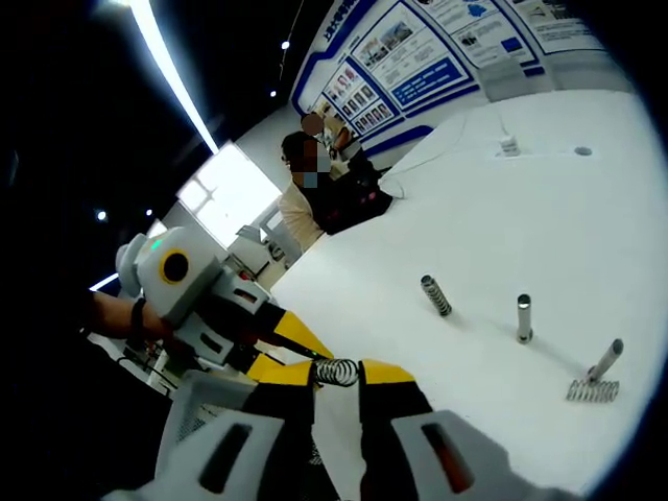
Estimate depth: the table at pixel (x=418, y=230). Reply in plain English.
I'd say 14.8 inches.
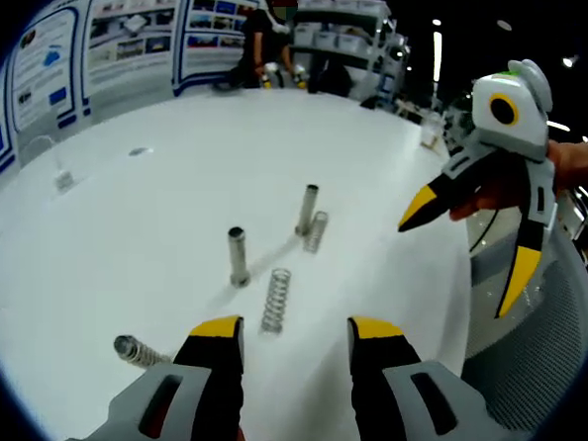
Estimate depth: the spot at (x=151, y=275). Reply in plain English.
I'd say 6.0 inches.
